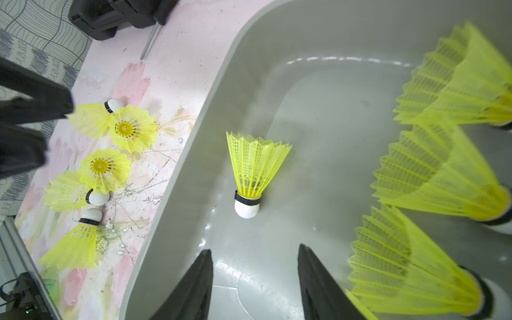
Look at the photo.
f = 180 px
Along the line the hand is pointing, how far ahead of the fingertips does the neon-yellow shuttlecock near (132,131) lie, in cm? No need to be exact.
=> About 21 cm, forward only.
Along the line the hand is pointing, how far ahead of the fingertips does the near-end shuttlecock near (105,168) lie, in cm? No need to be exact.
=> About 20 cm, forward only.
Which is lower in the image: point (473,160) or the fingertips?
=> In the image, the fingertips appear lower than point (473,160).
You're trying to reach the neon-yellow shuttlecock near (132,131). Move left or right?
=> Going by the photo, left.
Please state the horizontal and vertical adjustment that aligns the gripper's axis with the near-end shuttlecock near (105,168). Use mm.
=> It's 260 mm left and 68 mm down in the gripper's frame.
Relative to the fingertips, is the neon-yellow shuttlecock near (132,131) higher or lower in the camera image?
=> The neon-yellow shuttlecock near (132,131) is higher in the camera image.
